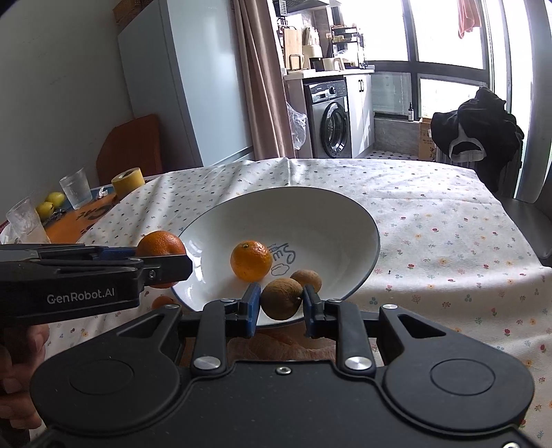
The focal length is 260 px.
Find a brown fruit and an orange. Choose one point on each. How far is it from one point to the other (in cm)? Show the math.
Brown fruit: at (280, 296), depth ~ 12.8 cm
Orange: at (252, 258), depth ~ 22.8 cm
Difference across the image ~ 2.7 cm
Depth difference = 22.8 - 12.8 = 10.0 cm
Total distance = sqrt(difference across the image**2 + depth difference**2) = sqrt(2.7**2 + 10.0**2) = 10.4 cm
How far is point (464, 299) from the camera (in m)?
0.175
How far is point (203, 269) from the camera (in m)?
0.253
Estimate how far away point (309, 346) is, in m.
0.179
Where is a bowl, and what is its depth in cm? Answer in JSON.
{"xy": [317, 229], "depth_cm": 28.3}
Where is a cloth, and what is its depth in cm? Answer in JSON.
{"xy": [455, 262], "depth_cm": 21.8}
